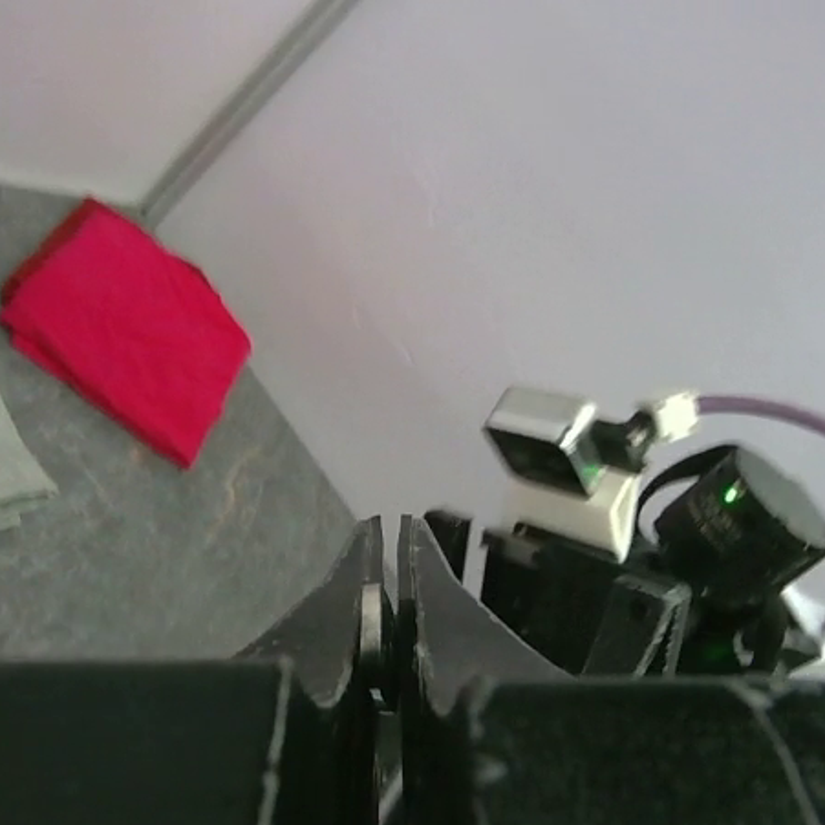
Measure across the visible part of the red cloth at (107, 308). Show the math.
Real size: about 22.8 cm
Endpoints: (33, 255), (226, 395)
Size in pixels = sqrt((226 - 33)^2 + (395 - 255)^2) = 238 px
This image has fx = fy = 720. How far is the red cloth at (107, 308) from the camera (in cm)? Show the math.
Depth = focal length * real size / size in pixels = 720 * 22.8 / 238 = 69.0 cm
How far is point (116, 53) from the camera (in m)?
0.71
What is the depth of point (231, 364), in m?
0.82
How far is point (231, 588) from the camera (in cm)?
65.8
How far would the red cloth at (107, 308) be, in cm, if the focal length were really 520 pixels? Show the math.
Depth = focal length * real size / size in pixels = 520 * 22.8 / 238 = 49.8 cm
